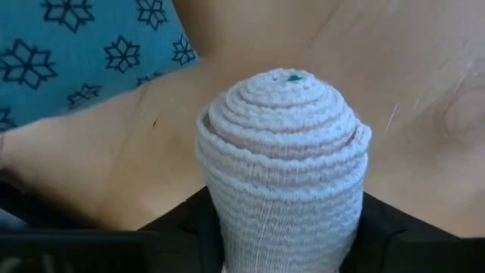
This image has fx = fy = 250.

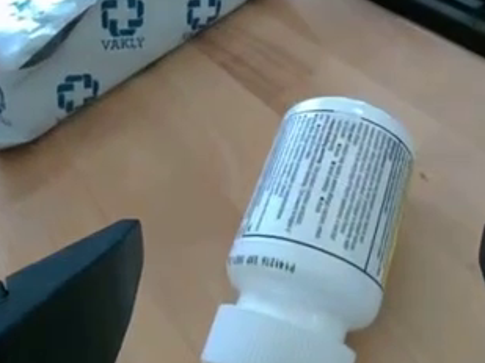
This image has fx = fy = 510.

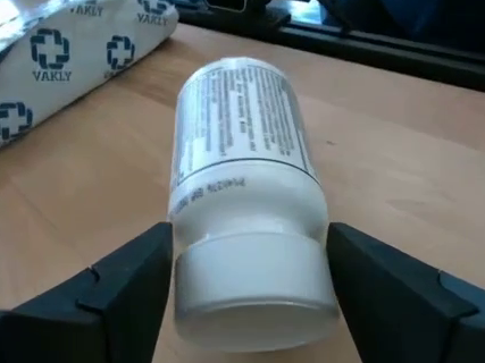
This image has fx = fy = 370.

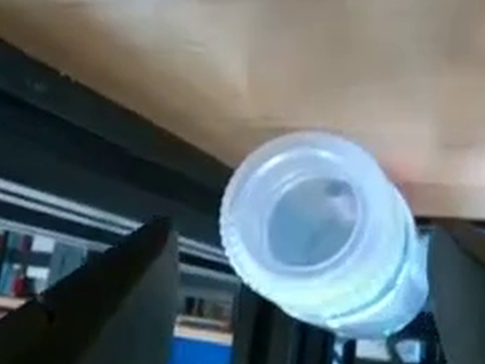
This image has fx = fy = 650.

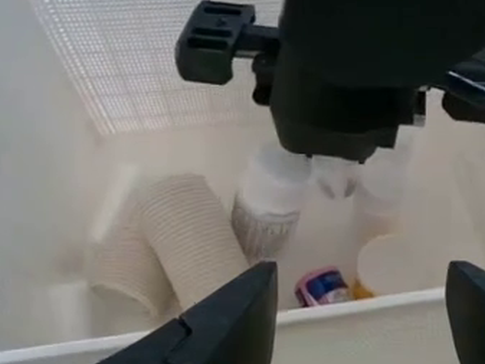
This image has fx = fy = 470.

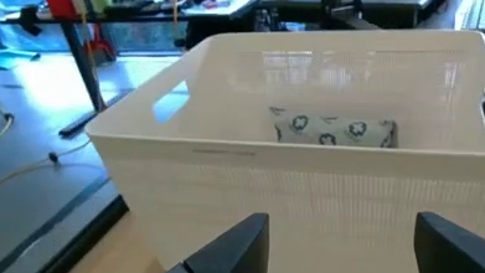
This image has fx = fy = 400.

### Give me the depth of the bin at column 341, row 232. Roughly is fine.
33 cm

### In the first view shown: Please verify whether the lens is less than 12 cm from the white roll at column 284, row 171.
yes

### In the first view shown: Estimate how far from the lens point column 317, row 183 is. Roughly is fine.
6 cm

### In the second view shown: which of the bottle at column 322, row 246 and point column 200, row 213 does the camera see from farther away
point column 200, row 213

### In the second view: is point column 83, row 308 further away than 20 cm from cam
no

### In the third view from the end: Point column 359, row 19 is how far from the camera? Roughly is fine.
9 cm

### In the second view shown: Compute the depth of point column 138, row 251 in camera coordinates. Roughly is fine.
11 cm

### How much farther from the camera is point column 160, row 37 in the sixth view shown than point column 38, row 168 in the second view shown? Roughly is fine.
354 cm

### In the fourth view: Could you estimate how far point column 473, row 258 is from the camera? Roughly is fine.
9 cm

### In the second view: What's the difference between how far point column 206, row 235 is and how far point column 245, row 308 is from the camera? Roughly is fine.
7 cm

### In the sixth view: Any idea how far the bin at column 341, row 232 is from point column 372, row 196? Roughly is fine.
5 cm

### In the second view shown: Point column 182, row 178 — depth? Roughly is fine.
24 cm

